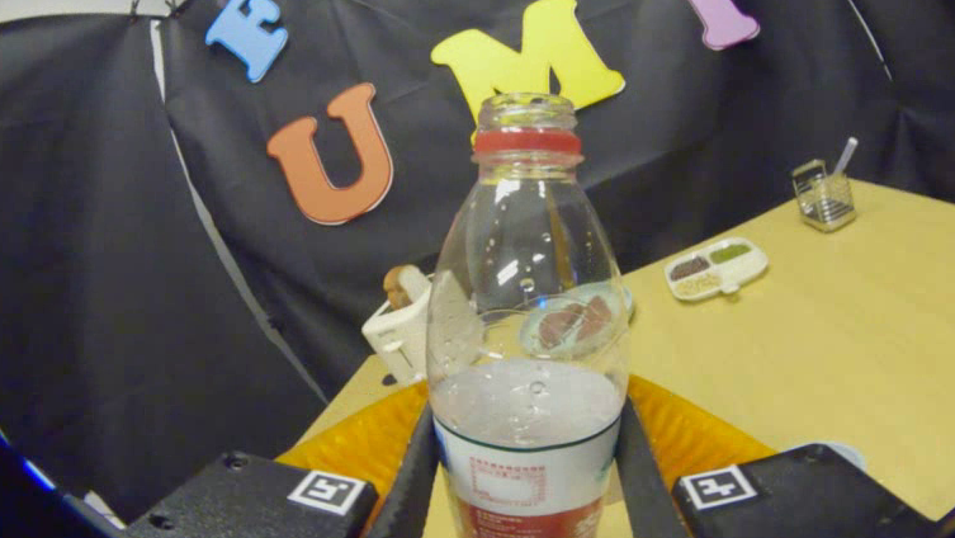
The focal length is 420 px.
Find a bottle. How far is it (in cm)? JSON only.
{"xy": [529, 301], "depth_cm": 9.7}
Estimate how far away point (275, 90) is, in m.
0.847
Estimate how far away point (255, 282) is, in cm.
91.4
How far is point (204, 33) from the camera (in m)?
0.832
